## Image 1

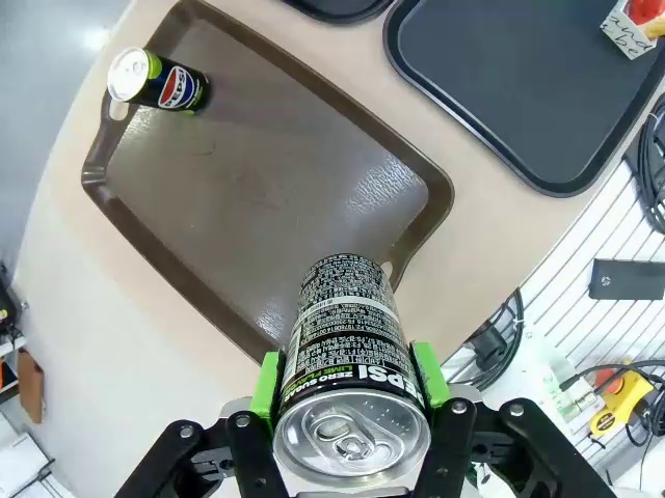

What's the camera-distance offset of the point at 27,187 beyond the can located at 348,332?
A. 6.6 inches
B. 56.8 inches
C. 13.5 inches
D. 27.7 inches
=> B
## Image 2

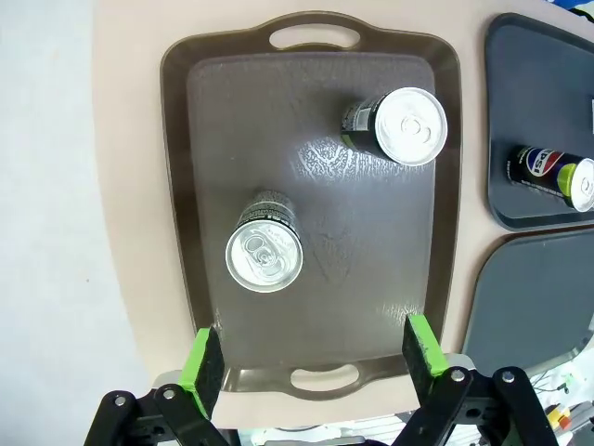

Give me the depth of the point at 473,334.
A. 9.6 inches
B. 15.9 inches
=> B
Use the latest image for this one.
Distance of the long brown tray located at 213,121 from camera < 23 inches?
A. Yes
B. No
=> A
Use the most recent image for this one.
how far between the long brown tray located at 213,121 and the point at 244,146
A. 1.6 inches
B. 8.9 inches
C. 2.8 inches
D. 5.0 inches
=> A
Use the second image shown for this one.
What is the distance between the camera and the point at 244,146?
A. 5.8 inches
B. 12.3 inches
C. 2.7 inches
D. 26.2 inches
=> B
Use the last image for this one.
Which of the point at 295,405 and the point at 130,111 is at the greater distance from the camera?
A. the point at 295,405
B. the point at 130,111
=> A
